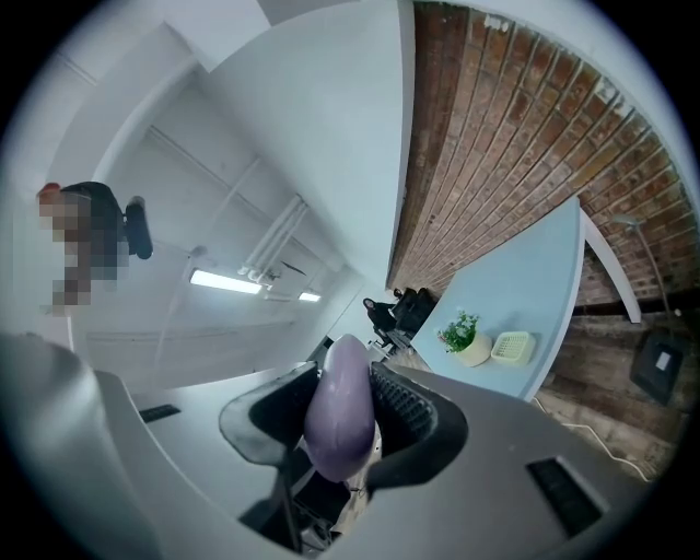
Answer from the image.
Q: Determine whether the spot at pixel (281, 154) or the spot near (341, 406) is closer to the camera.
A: spot near (341, 406)
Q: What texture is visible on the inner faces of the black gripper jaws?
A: The inner faces of the jaws have a textured pattern of small raised ridges or bumps.
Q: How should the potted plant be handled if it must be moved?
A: It should be held by its pot and kept upright so that the leaves are not damaged.
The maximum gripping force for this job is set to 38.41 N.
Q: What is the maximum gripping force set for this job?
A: 38.41 N
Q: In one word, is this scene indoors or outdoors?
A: Indoors
